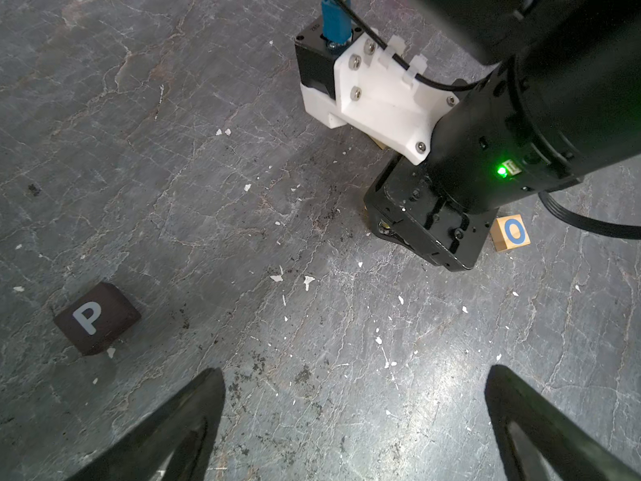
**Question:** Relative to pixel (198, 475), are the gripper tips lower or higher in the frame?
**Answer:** Higher

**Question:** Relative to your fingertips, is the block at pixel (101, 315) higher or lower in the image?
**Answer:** Higher

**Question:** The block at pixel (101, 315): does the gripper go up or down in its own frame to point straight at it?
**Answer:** Down

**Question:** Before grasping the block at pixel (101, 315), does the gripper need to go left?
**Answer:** Yep

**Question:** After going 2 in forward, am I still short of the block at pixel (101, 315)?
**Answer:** Yep

